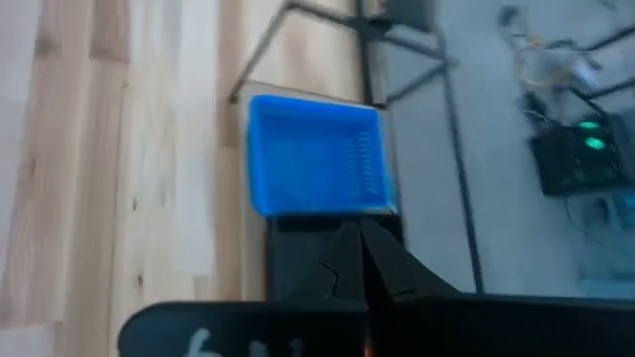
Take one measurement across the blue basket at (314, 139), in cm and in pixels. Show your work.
Real size ~ 11.8 cm
Edges: (315, 102), (321, 213)
Size in the image = sqrt((321 - 315)**2 + (213 - 102)**2) = 111 px
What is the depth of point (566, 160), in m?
2.319
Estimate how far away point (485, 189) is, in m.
2.093
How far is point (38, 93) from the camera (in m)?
0.311
